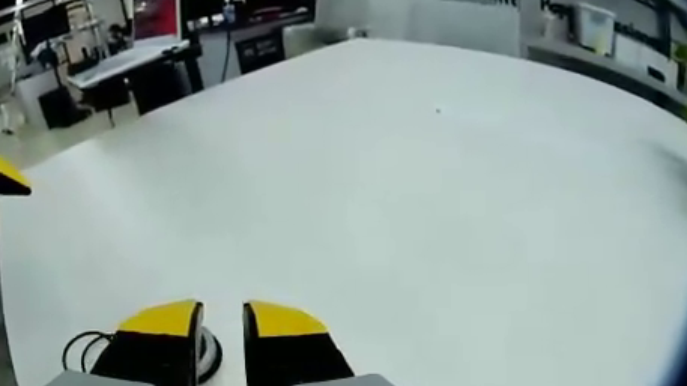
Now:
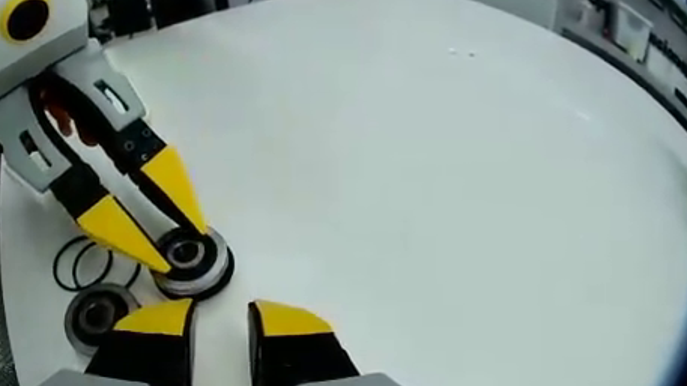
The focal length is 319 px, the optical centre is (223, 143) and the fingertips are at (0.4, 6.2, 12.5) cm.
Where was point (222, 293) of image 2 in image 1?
[213, 377]
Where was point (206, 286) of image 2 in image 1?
[200, 372]
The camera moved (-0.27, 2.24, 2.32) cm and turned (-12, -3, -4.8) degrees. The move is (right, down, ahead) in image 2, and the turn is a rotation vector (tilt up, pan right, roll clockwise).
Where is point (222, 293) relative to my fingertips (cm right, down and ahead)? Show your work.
Same point in image 1: (213, 377)
Lens distortion: too large to triangulate
Depth: about 15.3 cm
Right of the camera: about 0.0 cm
Down from the camera: about 7.8 cm
From the fingertips = (right, down, depth) - fingertips = (0.0, 7.8, 15.3) - (0.4, 6.2, 12.5) = (-0.4, 1.6, 2.8) cm
If I closed now, would that point be between the fingertips? no
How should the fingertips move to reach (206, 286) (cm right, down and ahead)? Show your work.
Same point in image 1: (200, 372)
Lens distortion: too large to triangulate
Depth: about 14.1 cm
Right of the camera: about -0.8 cm
Down from the camera: about 6.8 cm
From the fingertips = (right, down, depth) - fingertips = (-0.8, 6.8, 14.1) - (0.4, 6.2, 12.5) = (-1.2, 0.6, 1.6) cm
If I closed now, would that point be between the fingertips? no
